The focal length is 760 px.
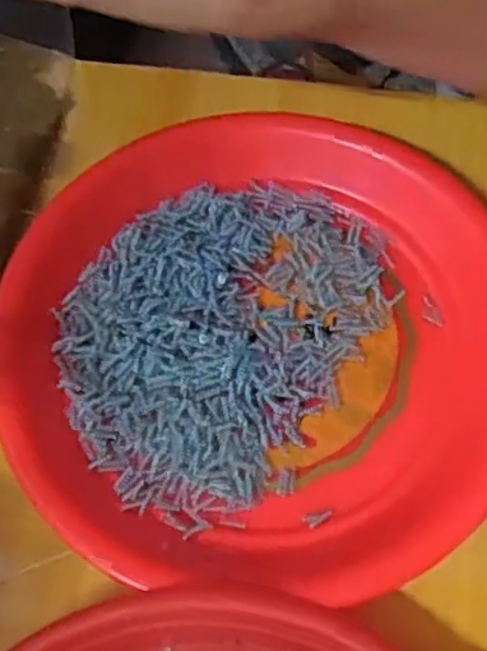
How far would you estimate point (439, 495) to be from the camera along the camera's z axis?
1.008 feet

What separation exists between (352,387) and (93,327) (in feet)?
0.39

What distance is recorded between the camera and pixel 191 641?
28.9cm

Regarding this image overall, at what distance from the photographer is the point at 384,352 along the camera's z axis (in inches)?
13.46

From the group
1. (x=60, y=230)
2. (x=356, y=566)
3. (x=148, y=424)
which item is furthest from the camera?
(x=60, y=230)

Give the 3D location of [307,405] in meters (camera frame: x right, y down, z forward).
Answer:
(0.028, 0.035, 0.327)

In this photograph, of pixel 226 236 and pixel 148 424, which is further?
pixel 226 236

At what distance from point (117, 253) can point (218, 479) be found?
0.12 m

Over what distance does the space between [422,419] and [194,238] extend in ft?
0.45

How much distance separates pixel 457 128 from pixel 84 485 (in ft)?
0.81

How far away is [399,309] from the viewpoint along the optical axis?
1.153ft

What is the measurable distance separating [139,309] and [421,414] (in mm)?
135

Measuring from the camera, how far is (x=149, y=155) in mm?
375

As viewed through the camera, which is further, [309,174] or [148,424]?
[309,174]

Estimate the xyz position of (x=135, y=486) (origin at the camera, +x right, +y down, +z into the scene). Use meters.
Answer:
(-0.045, 0.068, 0.316)

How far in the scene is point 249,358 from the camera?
0.33 meters

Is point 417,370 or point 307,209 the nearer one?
point 417,370

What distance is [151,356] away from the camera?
1.097 feet

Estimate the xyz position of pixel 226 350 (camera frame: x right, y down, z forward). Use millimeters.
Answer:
(-8, 11, 334)

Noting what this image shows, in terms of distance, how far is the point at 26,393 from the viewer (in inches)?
12.81

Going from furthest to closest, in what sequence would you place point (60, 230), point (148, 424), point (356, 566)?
point (60, 230), point (148, 424), point (356, 566)

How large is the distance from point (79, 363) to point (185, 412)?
0.179 ft

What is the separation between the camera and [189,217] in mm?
370
